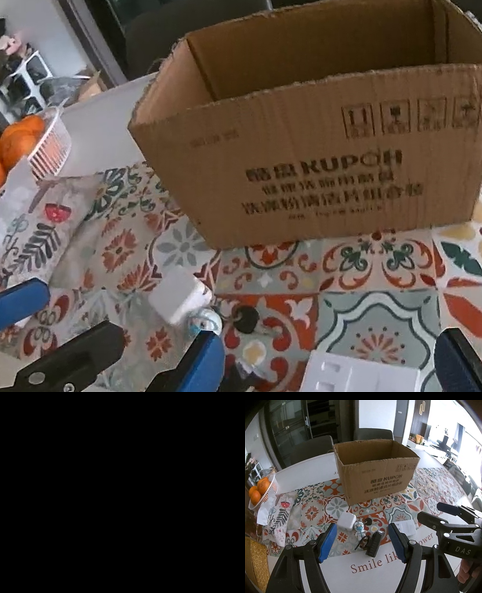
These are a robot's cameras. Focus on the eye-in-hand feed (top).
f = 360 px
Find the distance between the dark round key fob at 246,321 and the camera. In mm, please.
270
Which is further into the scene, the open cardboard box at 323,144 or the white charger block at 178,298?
white charger block
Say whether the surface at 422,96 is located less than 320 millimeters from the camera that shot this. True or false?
true
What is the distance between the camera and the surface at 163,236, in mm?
374
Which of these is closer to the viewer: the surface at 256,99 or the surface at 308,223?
surface at 256,99
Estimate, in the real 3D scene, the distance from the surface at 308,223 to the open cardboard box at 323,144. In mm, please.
86
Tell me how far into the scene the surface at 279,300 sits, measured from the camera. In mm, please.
276
